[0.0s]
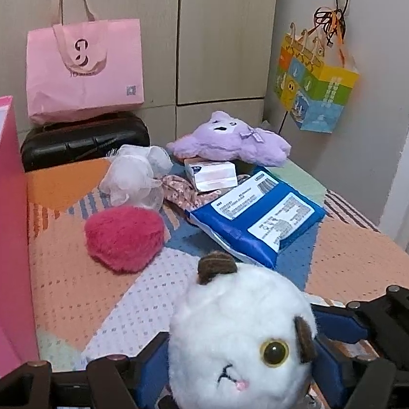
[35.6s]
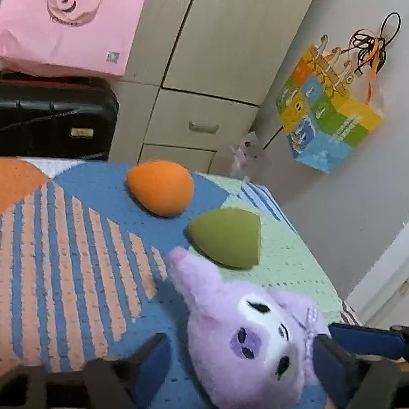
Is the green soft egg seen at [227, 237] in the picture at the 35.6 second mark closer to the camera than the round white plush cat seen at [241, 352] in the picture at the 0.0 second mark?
no

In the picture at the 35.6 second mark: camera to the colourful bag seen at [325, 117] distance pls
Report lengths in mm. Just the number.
702

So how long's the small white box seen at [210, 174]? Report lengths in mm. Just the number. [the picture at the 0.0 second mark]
46

